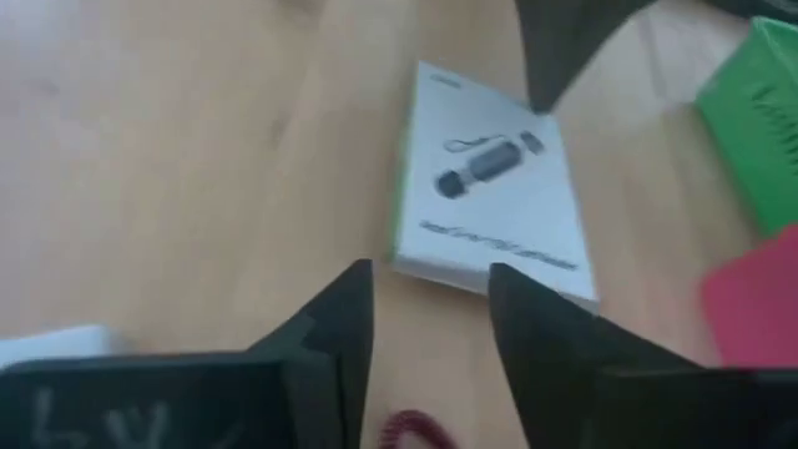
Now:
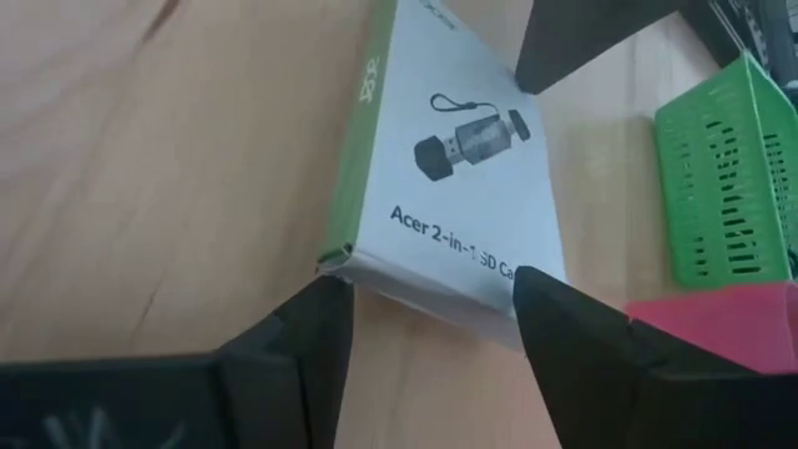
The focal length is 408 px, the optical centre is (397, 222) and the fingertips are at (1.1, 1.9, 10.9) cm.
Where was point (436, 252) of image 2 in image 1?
[456, 244]
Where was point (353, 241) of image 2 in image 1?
[398, 245]
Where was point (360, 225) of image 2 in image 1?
[402, 235]
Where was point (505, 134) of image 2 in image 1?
[516, 154]
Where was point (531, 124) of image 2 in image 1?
[546, 139]
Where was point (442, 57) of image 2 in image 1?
[456, 109]
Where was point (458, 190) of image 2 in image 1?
[476, 202]
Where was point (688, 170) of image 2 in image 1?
[744, 136]
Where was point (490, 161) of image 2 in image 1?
[503, 177]
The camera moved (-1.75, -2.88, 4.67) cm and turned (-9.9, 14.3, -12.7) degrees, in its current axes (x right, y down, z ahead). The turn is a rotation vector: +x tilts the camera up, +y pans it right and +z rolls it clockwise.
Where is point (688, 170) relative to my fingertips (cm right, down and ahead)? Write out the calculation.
Same point in image 1: (744, 136)
Lens distortion: small
With the camera's turn undone = (744, 136) rotated by (9.9, -14.3, 12.7) degrees = (621, 139)
Shift in x = 621 − 688 = -67 px
Pixels from centre = 621 − 397 = 224 px
Depth = (focal length × move right − pixels from centre × move ahead) ÷ shift = (408 × (-1.75) − 224 × 4.67) ÷ (-67) = (-714 − 1046.08) ÷ (-67) = -1760.08 ÷ (-67) = 26.3 cm
Right of the camera ≈ 19.0 cm
Down from the camera ≈ -3.4 cm
From the fingertips = (right, down, depth) − fingertips = (19.0, -3.4, 26.3) − (1.1, 1.9, 10.9) = (17.9, -5.3, 15.4) cm
Between the fingers? no
